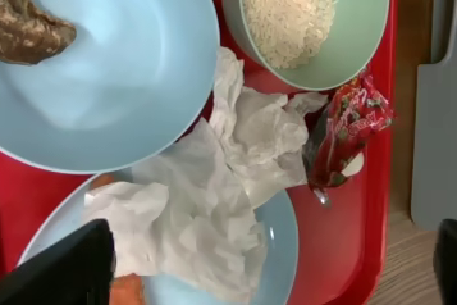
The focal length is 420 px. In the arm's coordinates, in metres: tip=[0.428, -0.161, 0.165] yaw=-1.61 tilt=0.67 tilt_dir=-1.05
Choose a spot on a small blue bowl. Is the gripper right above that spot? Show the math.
Small blue bowl: at (82, 112)
Going straight down, the gripper lands at: (114, 123)
Offset right in the image ≈ -0.014 m
Offset up in the image ≈ 0.006 m
Image right, in the arm's axes = (cos(yaw), sin(yaw)) = (cos(-1.61), sin(-1.61)) = (-0.039, -0.999)
Image up, in the arm's axes = (-sin(yaw), cos(yaw)) = (0.999, -0.039)
Move = offset right × image right + offset up × image up = -0.014 × (-0.039, -0.999) + 0.006 × (0.999, -0.039) = (0.007, 0.014) m
Goal = tip + move = (0.428, -0.161) + (0.007, 0.014) = (0.435, -0.147) m
Distance to move = √(0.007² + 0.014²) = 0.016 m
Lined up (within 0.02 m)? 0.016 < 0.02, so yes
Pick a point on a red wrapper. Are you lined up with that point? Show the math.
Red wrapper: at (359, 113)
Going straight down, the gripper lands at: (114, 123)
Offset right in the image ≈ 0.196 m
Offset up in the image ≈ -0.012 m (measured parallel to the ground, though from here the point appears above the landing spot)
Image right, in the arm's axes = (cos(yaw), sin(yaw)) = (cos(-1.61), sin(-1.61)) = (-0.039, -0.999)
Image up, in the arm's axes = (-sin(yaw), cos(yaw)) = (0.999, -0.039)
Move = offset right × image right + offset up × image up = 0.196 × (-0.039, -0.999) + (-0.012) × (0.999, -0.039) = (-0.020, -0.195) m
Goal = tip + move = (0.428, -0.161) + (-0.020, -0.195) = (0.408, -0.356) m
Distance to move = √((-0.020)² + (-0.195)²) = 0.196 m
Lined up (within 0.02 m)? 0.196 ≥ 0.02, so no
